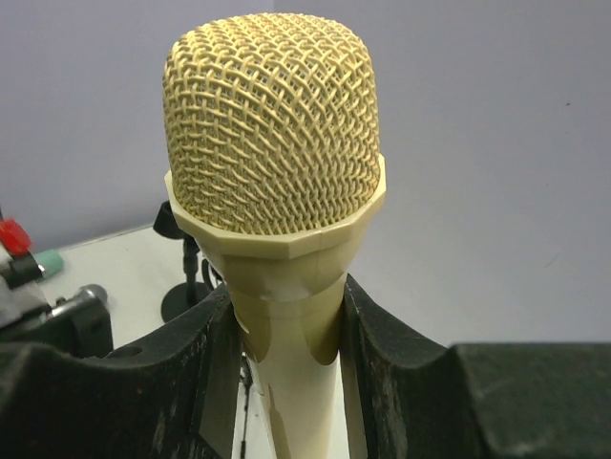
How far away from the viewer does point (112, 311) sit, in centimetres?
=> 66.4 cm or so.
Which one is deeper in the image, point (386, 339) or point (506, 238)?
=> My answer is point (506, 238).
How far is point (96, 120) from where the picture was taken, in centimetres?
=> Point (96, 120) sits about 67.6 cm away.
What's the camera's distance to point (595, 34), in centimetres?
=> Depth: 37.2 cm.
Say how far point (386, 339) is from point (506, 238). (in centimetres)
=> ~49.9 cm
